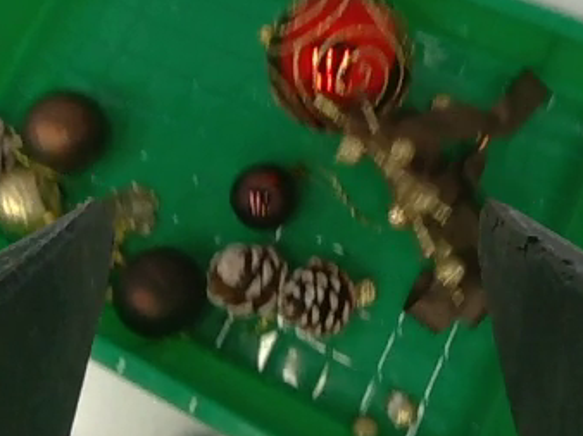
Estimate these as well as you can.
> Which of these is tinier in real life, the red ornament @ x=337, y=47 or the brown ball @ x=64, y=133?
The brown ball
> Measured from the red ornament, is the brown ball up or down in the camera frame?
Down
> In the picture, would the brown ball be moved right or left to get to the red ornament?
Right
